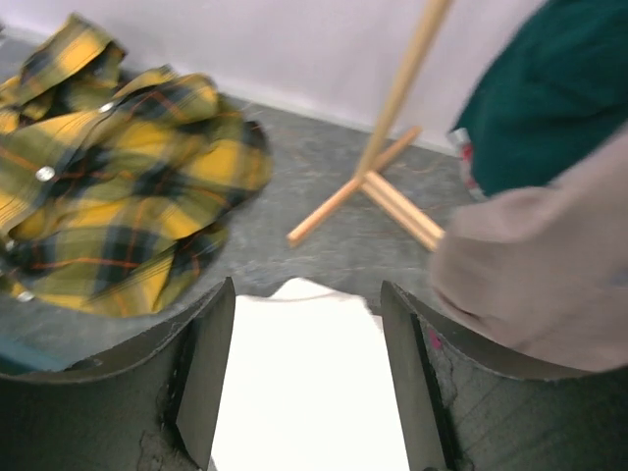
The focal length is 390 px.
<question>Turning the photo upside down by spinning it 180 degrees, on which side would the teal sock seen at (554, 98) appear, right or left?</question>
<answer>left</answer>
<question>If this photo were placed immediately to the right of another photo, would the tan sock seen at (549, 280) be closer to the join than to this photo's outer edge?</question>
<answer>no</answer>
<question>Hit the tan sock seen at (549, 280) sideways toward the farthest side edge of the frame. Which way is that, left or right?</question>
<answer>left</answer>
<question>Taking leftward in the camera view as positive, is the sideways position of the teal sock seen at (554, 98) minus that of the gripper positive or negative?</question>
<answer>negative</answer>
